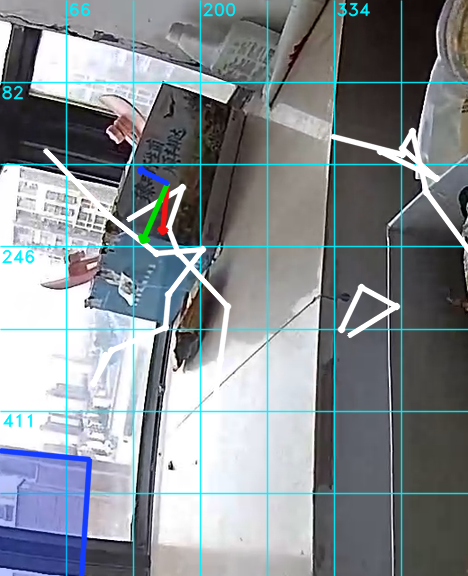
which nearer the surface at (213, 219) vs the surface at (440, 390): the surface at (440, 390)
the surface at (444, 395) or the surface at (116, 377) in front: the surface at (444, 395)
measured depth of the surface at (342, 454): 35.7 cm
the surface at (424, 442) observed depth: 29.3 cm
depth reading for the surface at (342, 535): 32.8 cm
